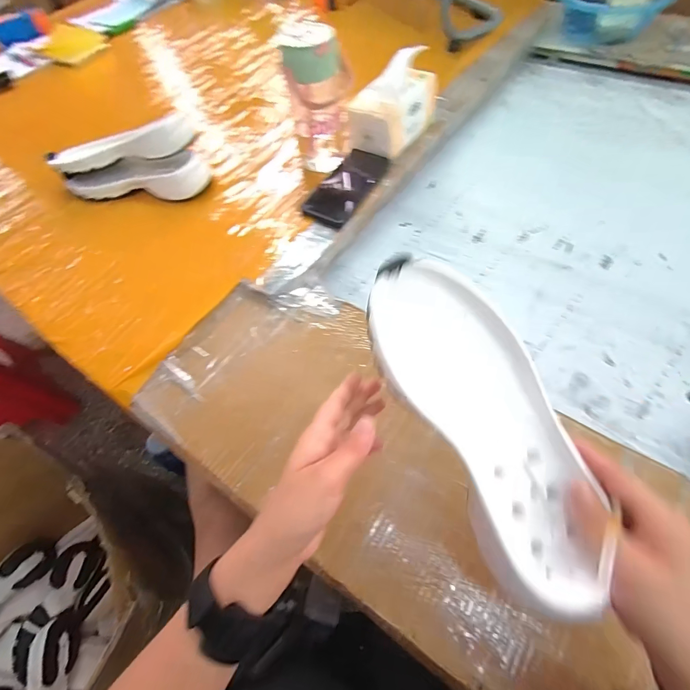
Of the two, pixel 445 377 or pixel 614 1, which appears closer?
pixel 445 377

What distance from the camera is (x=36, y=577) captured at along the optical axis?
861 millimetres

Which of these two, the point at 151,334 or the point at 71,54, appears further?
the point at 71,54

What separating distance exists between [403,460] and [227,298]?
1.041ft

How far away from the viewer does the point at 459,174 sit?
0.69m

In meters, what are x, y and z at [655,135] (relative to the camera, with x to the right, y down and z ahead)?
(0.555, -0.374, 0.662)

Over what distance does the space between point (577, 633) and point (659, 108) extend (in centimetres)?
89.4

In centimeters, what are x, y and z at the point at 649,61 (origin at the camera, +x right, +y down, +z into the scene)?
(63.1, -58.8, 76.8)

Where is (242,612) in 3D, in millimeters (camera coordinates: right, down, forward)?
(-64, 167, 231)

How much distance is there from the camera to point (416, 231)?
24.33 inches

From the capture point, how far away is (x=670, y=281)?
1.706 ft

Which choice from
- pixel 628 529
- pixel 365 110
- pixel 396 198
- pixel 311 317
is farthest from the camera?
pixel 396 198

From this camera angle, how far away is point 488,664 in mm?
300

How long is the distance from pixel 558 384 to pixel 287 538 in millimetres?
375

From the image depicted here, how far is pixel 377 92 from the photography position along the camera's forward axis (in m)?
0.58

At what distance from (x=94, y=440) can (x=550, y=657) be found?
132.3 cm

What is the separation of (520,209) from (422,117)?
0.23 meters

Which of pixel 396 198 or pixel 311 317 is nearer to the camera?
pixel 311 317

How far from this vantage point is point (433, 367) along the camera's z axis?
0.27 metres

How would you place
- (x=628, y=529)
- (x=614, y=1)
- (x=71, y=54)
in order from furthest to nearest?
(x=71, y=54), (x=614, y=1), (x=628, y=529)

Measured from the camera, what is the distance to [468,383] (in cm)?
27.1

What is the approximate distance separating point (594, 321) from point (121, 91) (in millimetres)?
1375

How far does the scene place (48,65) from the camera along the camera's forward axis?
97.4 centimetres
